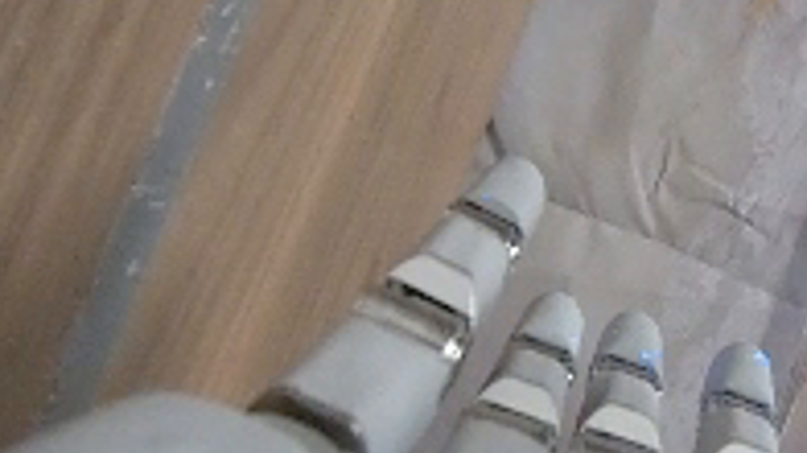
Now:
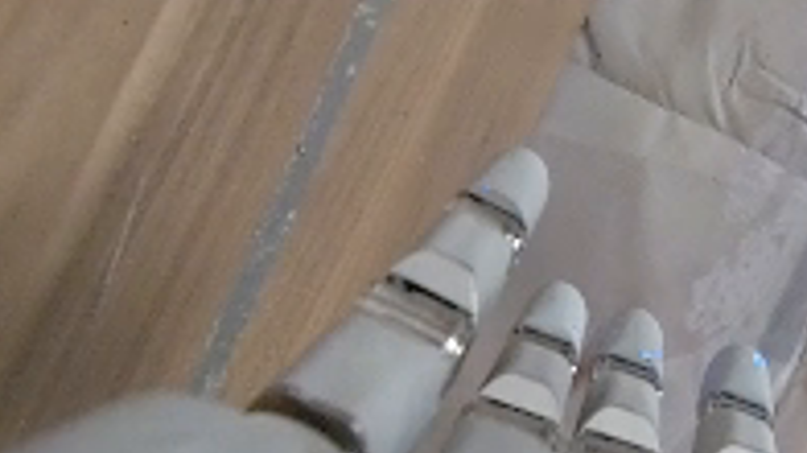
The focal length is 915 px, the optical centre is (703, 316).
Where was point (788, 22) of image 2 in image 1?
[718, 110]
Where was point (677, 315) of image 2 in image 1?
hidden
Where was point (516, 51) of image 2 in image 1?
[399, 181]
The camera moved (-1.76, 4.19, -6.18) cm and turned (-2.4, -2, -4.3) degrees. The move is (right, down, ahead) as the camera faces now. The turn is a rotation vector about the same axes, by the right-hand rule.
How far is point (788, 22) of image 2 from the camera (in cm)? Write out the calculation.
Same point in image 1: (718, 110)
Lens distortion: small, but non-square pixels can throw off triangulation
Depth by eye ~ 55.0 cm
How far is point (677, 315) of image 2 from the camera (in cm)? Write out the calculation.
Same point in image 1: hidden, so can't triangulate
Depth by eye ~ 53.5 cm
